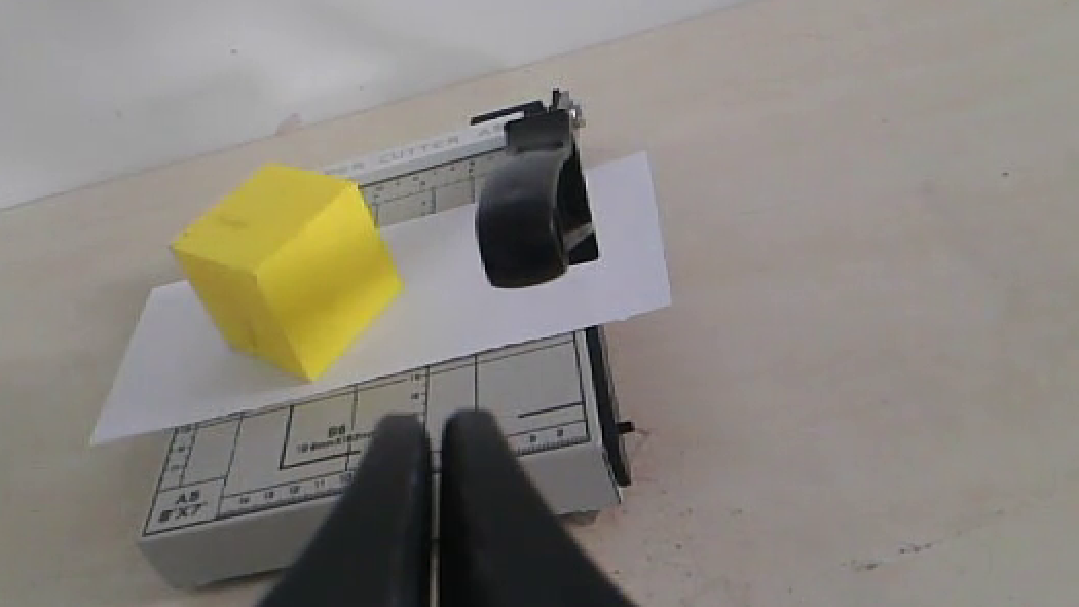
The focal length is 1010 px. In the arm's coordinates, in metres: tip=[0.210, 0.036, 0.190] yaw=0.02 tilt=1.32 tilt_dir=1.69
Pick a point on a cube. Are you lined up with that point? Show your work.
Cube: pixel (288, 266)
Spot straight below the gripper: below the image
Gap right in the image ≈ -0.102 m
Gap up in the image ≈ 0.229 m
Image right, in the arm's axes = (cos(yaw), sin(yaw)) = (cos(0.02), sin(0.02)) = (1.000, 0.020)
Image up, in the arm's axes = (-sin(yaw), cos(yaw)) = (-0.020, 1.000)
Move = gap right × image right + gap up × image up = -0.102 × (1.000, 0.020) + 0.229 × (-0.020, 1.000) = (-0.107, 0.227) m
New position = tip + move = (0.210, 0.036) + (-0.107, 0.227) = (0.103, 0.263) m
Distance to move = √((-0.107)² + 0.227²) = 0.251 m
Lined up (within 0.02 m)? 0.251 ≥ 0.02, so no
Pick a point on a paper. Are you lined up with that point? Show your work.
Paper: pixel (179, 375)
Spot straight below the gripper: below the image
Gap right in the image ≈ -0.178 m
Gap up in the image ≈ 0.243 m
Image right, in the arm's axes = (cos(yaw), sin(yaw)) = (cos(0.02), sin(0.02)) = (1.000, 0.020)
Image up, in the arm's axes = (-sin(yaw), cos(yaw)) = (-0.020, 1.000)
Move = gap right × image right + gap up × image up = -0.178 × (1.000, 0.020) + 0.243 × (-0.020, 1.000) = (-0.183, 0.239) m
New position = tip + move = (0.210, 0.036) + (-0.183, 0.239) = (0.027, 0.275) m
Distance to move = √((-0.183)² + 0.239²) = 0.301 m
Lined up (within 0.02 m)? 0.301 ≥ 0.02, so no
